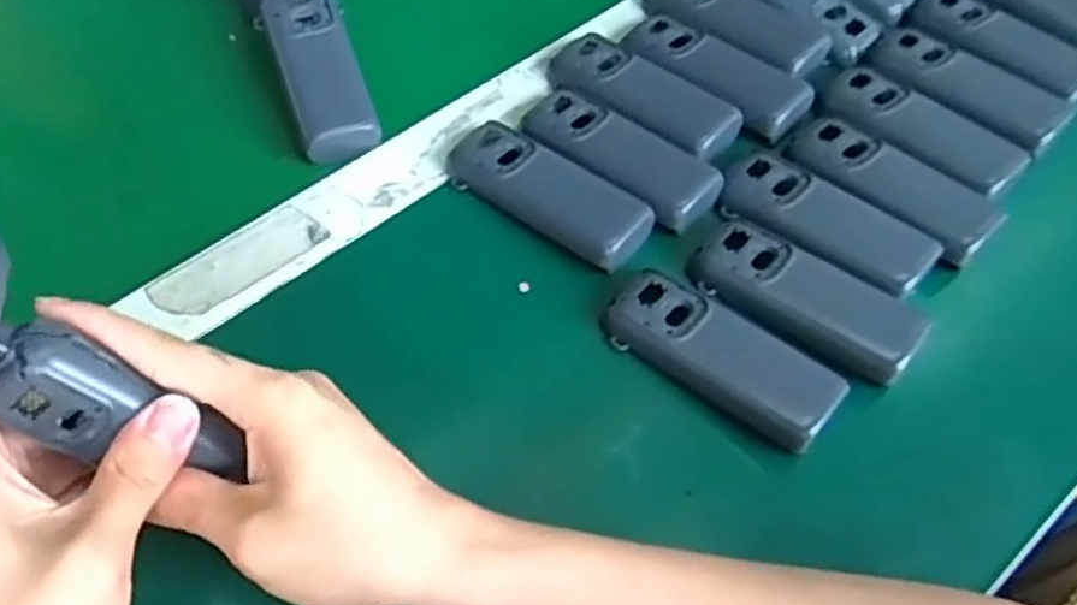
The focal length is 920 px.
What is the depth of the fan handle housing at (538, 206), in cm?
45.7
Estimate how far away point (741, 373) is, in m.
0.401
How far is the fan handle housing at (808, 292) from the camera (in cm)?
42.8
